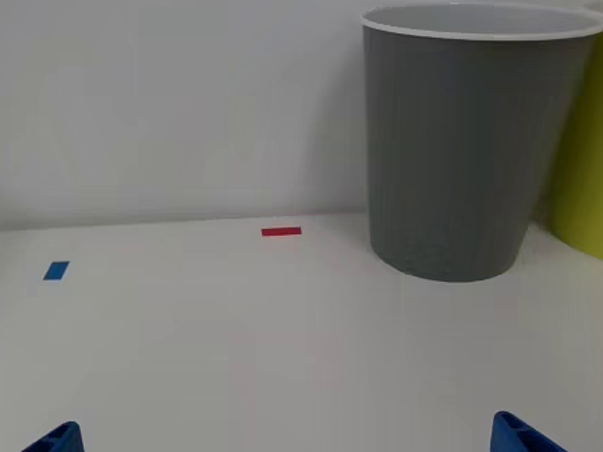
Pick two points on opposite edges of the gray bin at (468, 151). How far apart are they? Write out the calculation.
Real span ≈ 27.8 cm
Edges: (484, 4), (484, 278)
Apparent span = 278 - 4 = 274 px
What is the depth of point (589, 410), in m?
0.393
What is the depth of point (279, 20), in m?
0.561
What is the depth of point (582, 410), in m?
0.393
